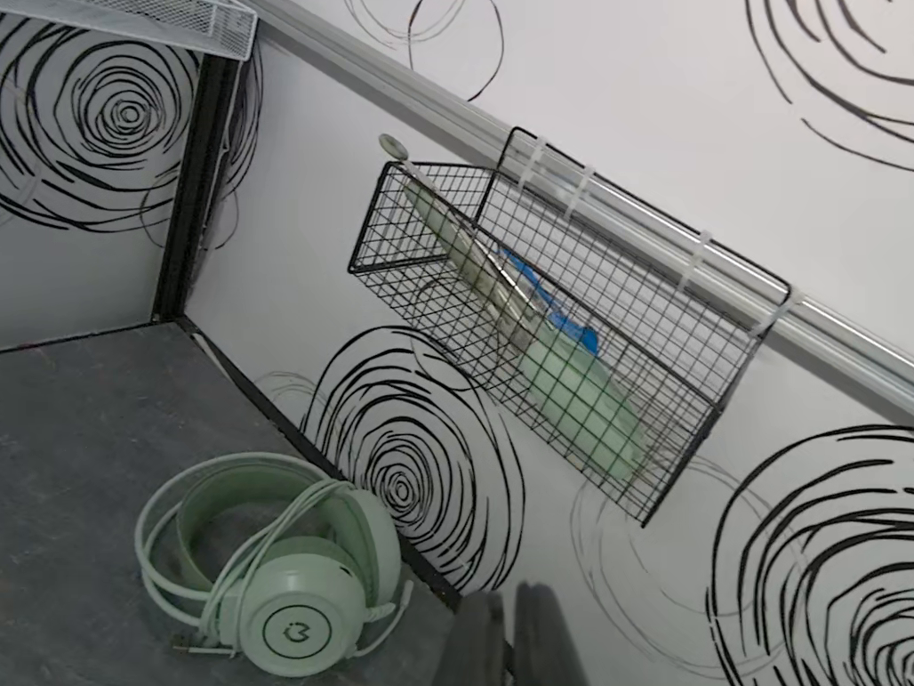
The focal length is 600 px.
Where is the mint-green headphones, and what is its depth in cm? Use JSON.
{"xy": [291, 601], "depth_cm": 45.4}
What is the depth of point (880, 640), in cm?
45.6
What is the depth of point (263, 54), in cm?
75.7
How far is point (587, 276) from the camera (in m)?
0.524
